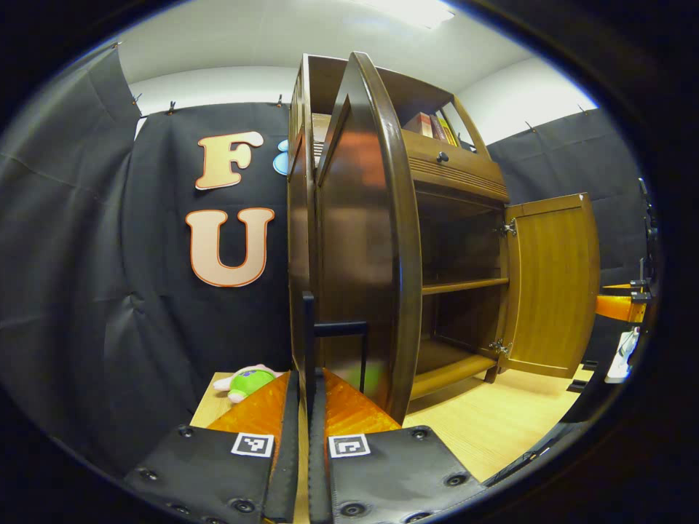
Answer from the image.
1. So how far away from us is the spot at (239, 346) in this picture?
Approx. 28.7 inches
2. Depth estimate for the spot at (284, 136), please.
Approx. 32.5 inches
3. Quick one: depth of the spot at (488, 324)?
Approx. 23.9 inches
4. Please verify whether the lens is less than 10 inches from the spot at (170, 390).
No
